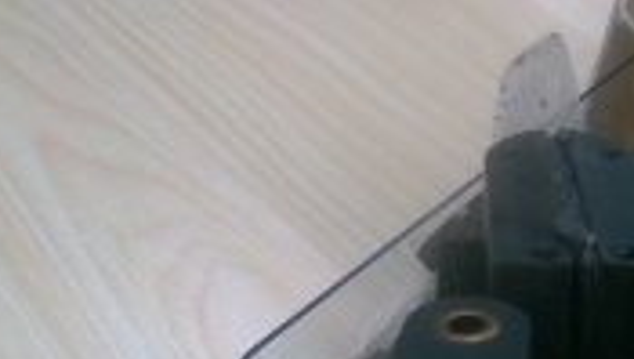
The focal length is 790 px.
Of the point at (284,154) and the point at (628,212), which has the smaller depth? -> the point at (628,212)
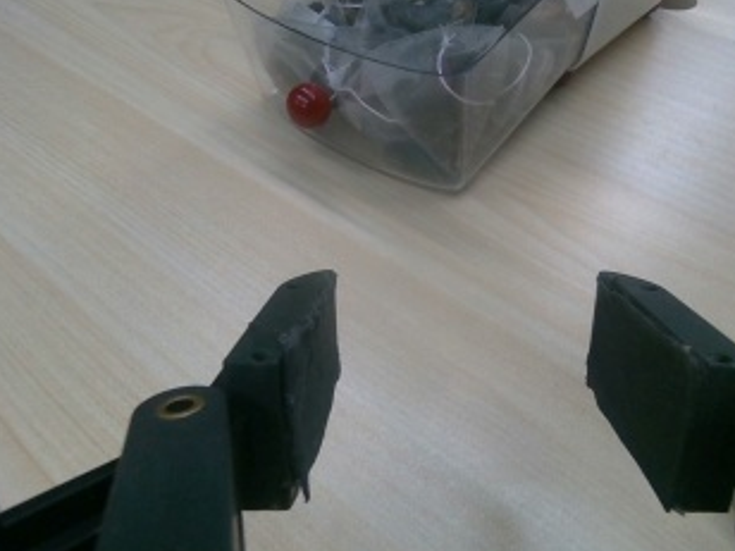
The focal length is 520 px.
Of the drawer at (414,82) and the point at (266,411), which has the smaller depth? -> the point at (266,411)
